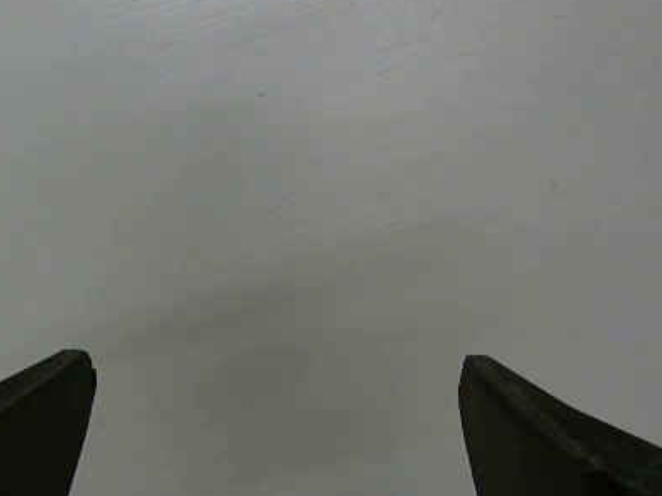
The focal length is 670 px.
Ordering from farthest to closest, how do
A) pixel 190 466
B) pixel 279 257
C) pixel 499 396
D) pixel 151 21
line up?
pixel 190 466 > pixel 279 257 > pixel 151 21 > pixel 499 396

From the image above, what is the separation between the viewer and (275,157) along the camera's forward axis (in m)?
0.369

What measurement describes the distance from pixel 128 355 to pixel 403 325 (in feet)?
0.540

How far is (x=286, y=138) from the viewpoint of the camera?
0.367m

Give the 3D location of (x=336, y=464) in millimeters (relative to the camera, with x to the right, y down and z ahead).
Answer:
(4, 138, 418)

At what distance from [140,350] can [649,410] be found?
12.73 inches

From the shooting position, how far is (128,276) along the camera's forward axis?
375mm

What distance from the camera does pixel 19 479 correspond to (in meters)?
0.109

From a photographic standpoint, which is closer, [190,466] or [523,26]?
[523,26]

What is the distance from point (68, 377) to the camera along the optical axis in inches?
5.26

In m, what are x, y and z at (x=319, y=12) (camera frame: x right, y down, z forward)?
(-0.006, -0.121, 0.354)

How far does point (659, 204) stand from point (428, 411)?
18.2 cm

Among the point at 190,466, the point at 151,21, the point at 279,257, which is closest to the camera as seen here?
the point at 151,21

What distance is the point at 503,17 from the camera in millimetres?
364

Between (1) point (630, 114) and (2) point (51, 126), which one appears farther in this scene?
(1) point (630, 114)

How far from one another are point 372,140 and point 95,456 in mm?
254

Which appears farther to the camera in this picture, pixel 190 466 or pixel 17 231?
pixel 190 466

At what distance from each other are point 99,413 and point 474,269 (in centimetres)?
24.1

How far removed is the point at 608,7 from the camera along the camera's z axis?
0.368 m

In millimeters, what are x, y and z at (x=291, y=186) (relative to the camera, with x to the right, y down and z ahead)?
(-22, -34, 373)

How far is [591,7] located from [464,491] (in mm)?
298

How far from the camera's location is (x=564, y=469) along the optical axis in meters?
0.090

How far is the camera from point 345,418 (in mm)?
410
